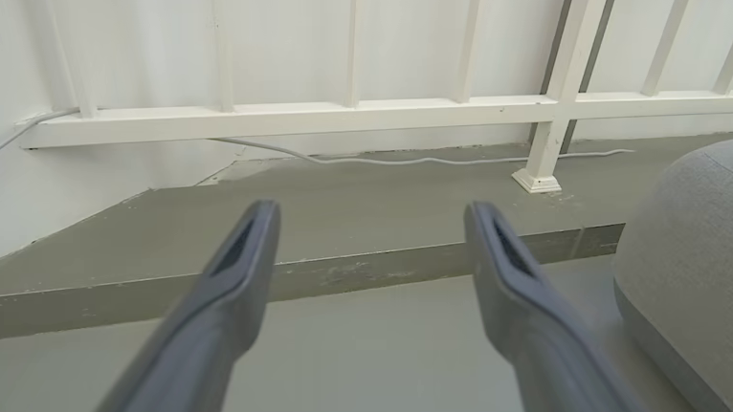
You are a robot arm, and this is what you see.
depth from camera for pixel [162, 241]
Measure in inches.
28.2in
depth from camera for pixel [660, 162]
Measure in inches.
42.4in
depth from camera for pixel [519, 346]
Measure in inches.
3.2in
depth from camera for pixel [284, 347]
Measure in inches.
26.0in
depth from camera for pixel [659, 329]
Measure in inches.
23.3in
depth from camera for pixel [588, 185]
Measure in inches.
37.6in
